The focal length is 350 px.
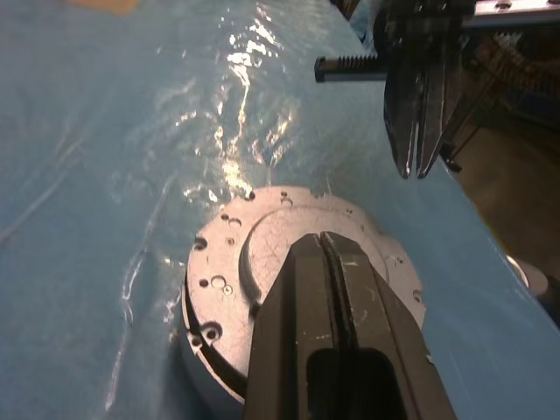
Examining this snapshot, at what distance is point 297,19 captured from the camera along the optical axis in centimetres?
56.0

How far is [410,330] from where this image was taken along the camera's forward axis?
0.064 meters

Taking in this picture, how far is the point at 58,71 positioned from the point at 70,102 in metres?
0.053

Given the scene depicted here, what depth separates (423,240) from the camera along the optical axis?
227 mm

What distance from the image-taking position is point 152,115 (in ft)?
0.846

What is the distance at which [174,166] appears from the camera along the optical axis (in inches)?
8.71

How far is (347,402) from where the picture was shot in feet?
0.205

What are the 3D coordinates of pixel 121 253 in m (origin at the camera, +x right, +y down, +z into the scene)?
(-0.078, 0.019, 0.165)

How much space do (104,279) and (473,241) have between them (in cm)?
23.1

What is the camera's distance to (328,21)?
61.2cm

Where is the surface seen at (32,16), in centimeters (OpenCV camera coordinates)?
(-25.1, -20.1, 33.6)

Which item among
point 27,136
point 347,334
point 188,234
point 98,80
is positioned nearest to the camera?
point 347,334

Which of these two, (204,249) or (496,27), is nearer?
(204,249)

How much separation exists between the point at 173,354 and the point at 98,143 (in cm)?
15.1

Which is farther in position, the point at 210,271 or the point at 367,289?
the point at 210,271

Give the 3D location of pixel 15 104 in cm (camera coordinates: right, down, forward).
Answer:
(-18.2, -7.6, 22.9)

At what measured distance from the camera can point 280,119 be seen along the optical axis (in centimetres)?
30.0

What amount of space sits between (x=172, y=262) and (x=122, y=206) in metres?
0.047

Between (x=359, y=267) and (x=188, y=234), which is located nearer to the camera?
(x=359, y=267)

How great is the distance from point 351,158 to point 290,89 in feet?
0.387

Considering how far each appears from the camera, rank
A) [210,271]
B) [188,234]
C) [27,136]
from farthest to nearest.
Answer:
1. [27,136]
2. [188,234]
3. [210,271]

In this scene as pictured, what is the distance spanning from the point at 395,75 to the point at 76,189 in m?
0.181

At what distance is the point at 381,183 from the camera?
0.266 metres
